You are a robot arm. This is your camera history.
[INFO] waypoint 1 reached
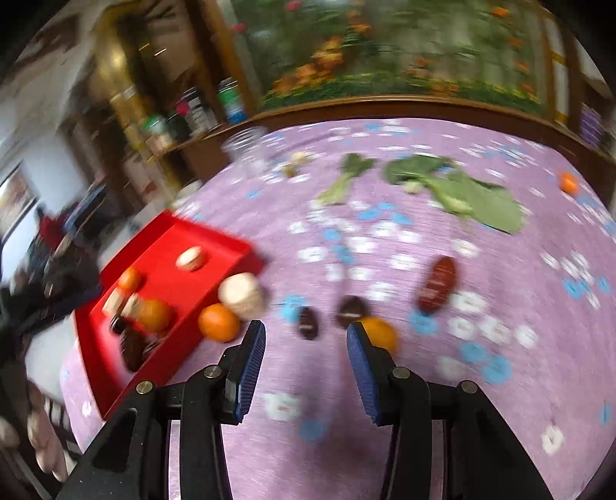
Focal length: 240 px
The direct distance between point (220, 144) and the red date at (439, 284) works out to 150.9 centimetres.
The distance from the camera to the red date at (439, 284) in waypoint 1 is 14.9 centimetres.
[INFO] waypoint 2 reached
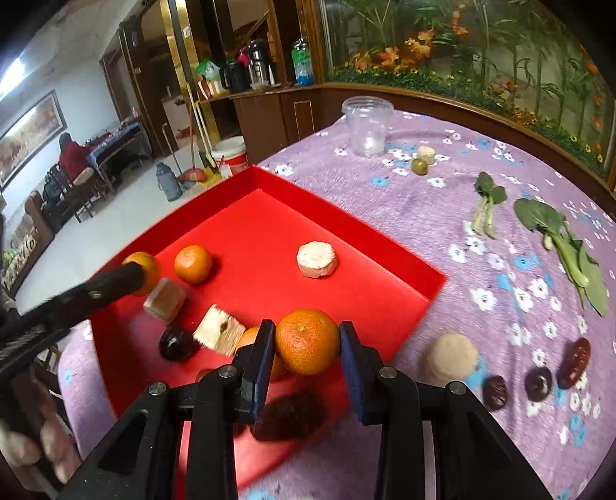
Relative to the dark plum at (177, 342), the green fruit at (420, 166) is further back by 13.1 centimetres.
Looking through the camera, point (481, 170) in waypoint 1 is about 27.9 centimetres away.
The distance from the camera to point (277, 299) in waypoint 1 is 21.1 centimetres.
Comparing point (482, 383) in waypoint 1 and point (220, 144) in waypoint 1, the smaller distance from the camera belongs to point (482, 383) in waypoint 1.
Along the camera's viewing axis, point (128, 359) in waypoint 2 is 14.9 centimetres out.
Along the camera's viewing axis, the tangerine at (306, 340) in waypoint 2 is 10.3 centimetres out.
